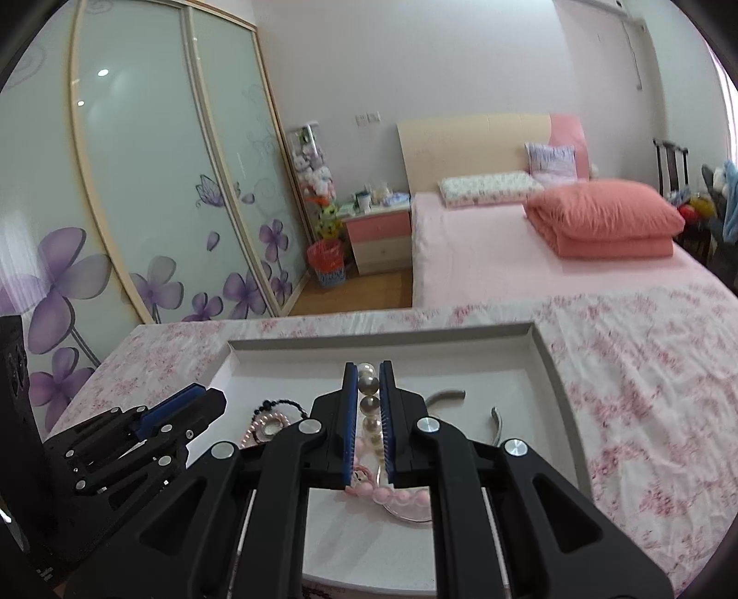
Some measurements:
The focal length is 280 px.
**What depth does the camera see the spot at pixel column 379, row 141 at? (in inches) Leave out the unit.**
73.4

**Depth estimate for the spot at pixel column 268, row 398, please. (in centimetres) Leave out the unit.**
25.8

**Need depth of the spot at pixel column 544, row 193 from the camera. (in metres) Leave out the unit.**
1.021

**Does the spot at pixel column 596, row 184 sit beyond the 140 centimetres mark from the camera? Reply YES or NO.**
NO.

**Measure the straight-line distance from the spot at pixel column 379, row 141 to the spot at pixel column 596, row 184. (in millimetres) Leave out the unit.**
1511

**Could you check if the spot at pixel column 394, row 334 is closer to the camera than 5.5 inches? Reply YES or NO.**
NO.

